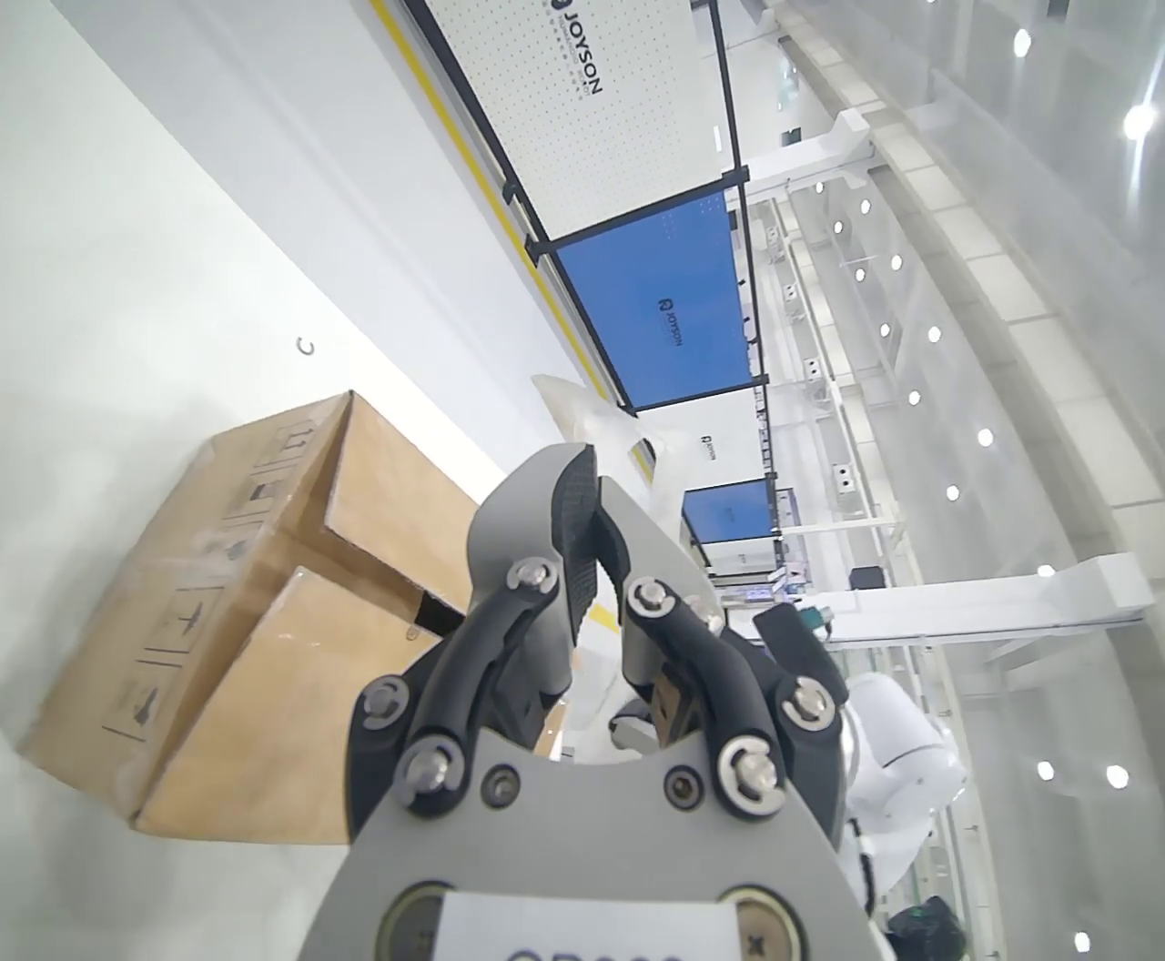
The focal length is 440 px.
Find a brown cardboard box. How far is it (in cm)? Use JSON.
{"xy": [212, 685], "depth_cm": 18.2}
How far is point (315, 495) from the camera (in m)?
0.246
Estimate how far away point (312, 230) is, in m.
1.137
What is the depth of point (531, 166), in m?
2.029
